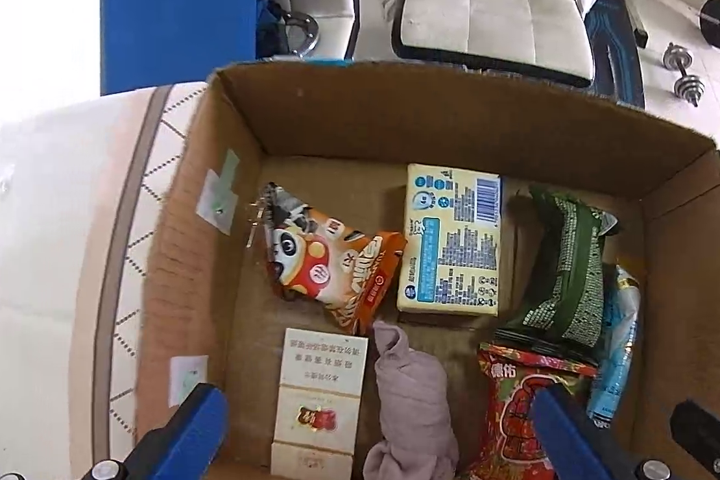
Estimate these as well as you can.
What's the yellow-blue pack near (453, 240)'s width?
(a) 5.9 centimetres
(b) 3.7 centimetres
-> (a) 5.9 centimetres
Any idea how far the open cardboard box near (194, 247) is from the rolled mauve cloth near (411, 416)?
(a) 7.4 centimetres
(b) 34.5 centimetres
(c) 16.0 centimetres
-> (c) 16.0 centimetres
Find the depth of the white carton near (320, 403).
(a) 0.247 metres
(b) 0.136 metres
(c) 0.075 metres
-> (a) 0.247 metres
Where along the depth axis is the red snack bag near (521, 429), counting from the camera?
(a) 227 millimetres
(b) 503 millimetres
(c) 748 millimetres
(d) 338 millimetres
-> (a) 227 millimetres
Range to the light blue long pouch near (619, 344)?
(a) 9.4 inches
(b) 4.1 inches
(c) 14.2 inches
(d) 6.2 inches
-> (a) 9.4 inches
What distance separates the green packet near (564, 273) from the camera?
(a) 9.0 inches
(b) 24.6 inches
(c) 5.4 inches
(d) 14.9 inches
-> (a) 9.0 inches
